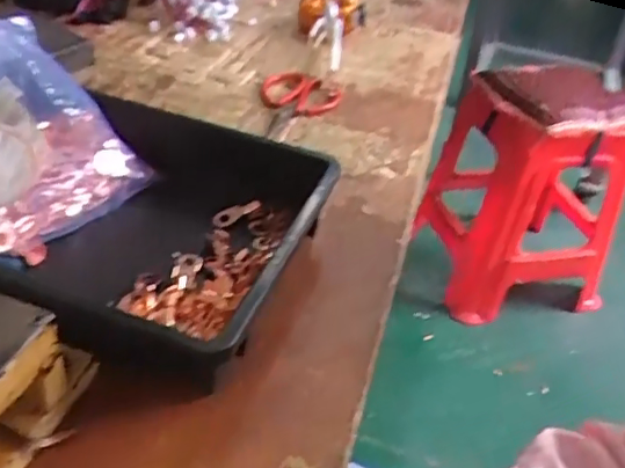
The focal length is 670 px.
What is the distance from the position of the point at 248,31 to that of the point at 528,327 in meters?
0.881

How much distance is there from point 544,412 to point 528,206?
39.5cm

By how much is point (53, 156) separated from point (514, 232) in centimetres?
95.5

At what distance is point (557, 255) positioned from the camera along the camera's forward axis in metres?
1.367

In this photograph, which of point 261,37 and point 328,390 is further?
point 261,37

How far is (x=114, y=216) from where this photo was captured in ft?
1.835

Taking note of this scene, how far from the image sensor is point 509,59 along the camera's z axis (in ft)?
6.061

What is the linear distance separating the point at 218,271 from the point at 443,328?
0.950m

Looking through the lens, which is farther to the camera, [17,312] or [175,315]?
[175,315]

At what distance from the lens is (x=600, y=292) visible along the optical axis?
4.853 feet

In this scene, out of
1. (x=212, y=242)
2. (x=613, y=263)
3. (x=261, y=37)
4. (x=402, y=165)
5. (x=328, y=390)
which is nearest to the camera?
(x=328, y=390)

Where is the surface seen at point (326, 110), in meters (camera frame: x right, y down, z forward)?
(0.015, -0.133, 0.728)

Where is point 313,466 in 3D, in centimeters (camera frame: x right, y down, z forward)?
(0.1, 14.1, 40.9)

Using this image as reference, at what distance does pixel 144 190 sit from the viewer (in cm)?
58.3

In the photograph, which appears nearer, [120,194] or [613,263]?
[120,194]

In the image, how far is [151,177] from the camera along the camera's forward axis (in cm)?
59.1

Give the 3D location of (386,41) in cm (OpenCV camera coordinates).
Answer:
(9.6, -25.1, 88.0)

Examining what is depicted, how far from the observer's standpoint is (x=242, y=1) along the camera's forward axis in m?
0.870

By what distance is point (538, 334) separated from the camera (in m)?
1.389

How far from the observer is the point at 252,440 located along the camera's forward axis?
0.413 m

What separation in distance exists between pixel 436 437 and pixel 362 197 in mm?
725

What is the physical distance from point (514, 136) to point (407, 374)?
1.582 ft

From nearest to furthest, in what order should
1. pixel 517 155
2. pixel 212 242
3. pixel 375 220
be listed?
pixel 212 242
pixel 375 220
pixel 517 155
